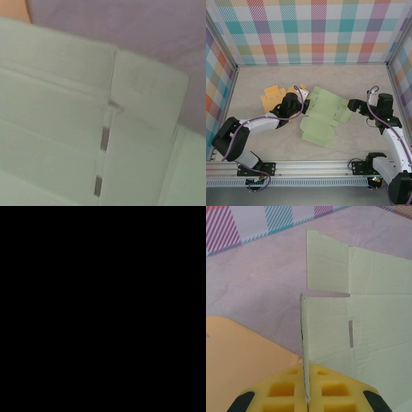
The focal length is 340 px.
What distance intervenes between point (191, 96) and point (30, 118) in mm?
127

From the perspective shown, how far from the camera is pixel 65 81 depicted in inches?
8.39

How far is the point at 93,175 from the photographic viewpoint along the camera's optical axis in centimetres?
24.5

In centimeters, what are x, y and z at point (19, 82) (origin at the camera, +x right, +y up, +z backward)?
(-5.7, 1.4, -22.9)

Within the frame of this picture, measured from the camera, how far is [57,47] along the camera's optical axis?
202mm

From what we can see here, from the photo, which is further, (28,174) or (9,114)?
(28,174)

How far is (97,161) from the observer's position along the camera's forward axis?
0.778ft

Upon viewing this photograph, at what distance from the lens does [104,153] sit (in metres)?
0.23

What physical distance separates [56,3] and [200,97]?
0.21 meters

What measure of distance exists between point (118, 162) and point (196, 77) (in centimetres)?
9.9

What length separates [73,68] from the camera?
0.21 meters

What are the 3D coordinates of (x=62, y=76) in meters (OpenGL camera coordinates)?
(-0.025, 0.016, -0.212)

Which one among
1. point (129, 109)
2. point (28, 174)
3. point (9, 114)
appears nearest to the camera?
point (129, 109)

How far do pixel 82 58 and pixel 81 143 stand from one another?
0.06 metres

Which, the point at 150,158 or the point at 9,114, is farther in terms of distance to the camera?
the point at 9,114

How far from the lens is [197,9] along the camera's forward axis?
29.3 centimetres

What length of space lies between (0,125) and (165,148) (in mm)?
125

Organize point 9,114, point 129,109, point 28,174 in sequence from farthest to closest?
point 28,174, point 9,114, point 129,109

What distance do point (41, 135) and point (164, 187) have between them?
0.09m

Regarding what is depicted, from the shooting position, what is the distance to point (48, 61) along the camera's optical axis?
0.689 feet

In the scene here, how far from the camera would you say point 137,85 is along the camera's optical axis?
7.68 inches

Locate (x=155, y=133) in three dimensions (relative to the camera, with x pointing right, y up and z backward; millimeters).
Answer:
(30, -18, -208)
